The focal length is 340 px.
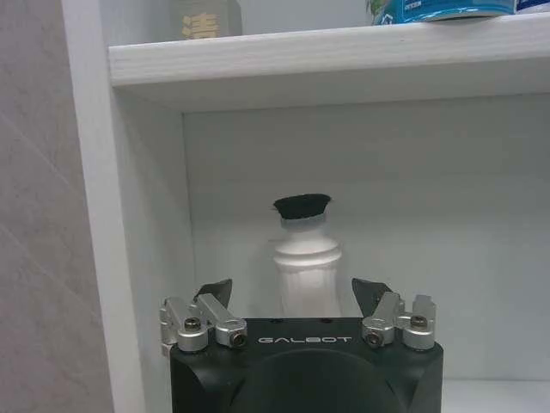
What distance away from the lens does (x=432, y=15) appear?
13.4 cm

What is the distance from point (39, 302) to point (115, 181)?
0.643 feet

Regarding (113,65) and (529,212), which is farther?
(529,212)

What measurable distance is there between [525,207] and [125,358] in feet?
0.905

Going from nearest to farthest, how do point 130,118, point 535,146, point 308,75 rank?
point 308,75
point 130,118
point 535,146

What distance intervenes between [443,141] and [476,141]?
23 millimetres

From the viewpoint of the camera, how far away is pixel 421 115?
235 mm

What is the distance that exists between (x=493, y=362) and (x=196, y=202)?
257 millimetres

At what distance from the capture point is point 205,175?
254 mm

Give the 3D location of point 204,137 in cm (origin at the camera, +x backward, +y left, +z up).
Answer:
(-25.0, 5.3, 5.4)

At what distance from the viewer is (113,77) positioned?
6.27 inches

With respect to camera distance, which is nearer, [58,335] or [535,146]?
[535,146]

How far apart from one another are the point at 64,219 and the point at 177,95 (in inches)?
6.50

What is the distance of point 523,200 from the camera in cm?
23.8

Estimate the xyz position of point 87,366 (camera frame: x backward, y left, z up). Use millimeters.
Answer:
(-292, 164, -135)

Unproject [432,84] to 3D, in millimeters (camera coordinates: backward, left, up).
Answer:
(-184, -86, 69)

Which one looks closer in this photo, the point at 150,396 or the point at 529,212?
the point at 150,396

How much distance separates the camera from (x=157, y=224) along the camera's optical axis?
213 millimetres

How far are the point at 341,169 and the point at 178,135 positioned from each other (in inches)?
4.75

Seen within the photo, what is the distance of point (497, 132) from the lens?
9.17 inches

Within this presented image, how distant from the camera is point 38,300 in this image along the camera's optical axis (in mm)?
289

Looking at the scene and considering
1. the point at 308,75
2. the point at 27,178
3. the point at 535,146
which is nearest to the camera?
the point at 308,75

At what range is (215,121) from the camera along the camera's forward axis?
0.248 meters
